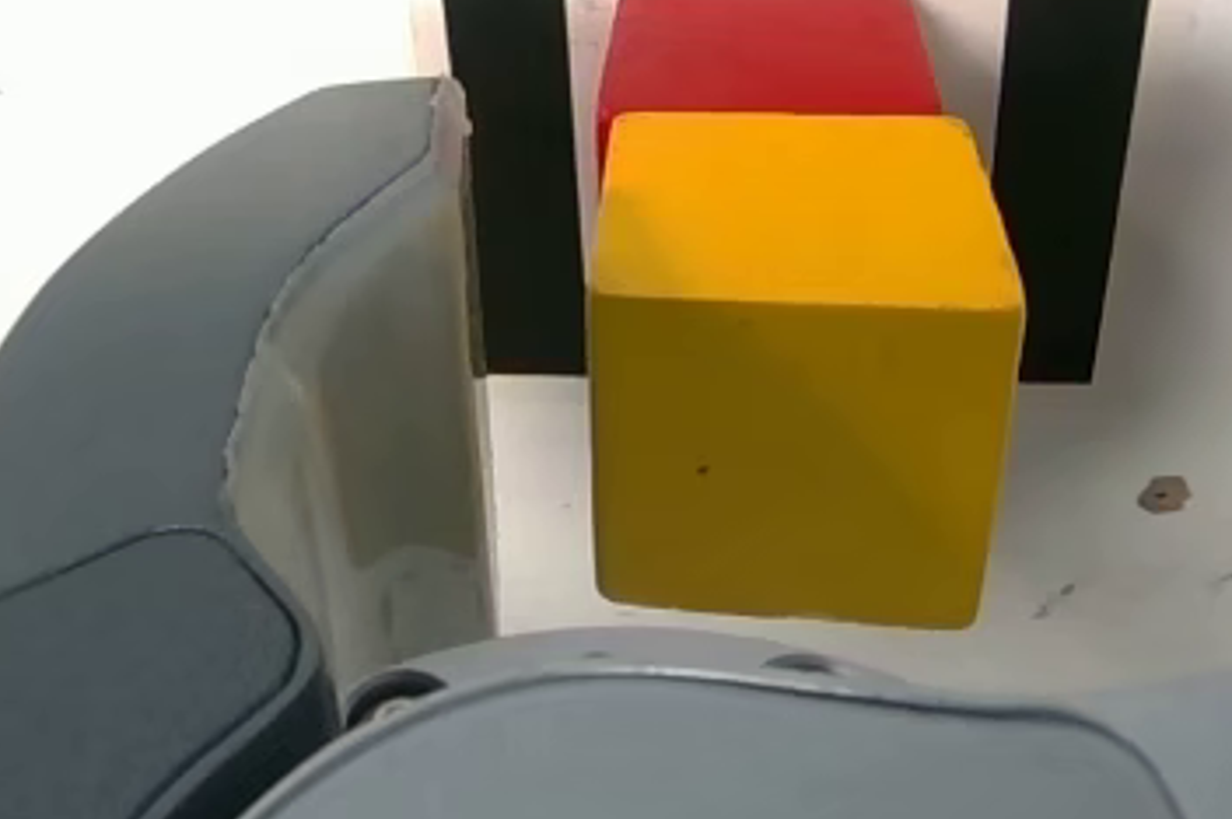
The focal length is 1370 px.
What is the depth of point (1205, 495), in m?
0.222
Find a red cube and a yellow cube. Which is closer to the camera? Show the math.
Red cube: at (687, 50), depth ≈ 17.8 cm
Yellow cube: at (803, 278), depth ≈ 13.1 cm
Comparison: 13.1 < 17.8
Closer to the camera: yellow cube
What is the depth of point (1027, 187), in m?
0.201
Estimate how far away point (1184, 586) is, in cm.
23.2
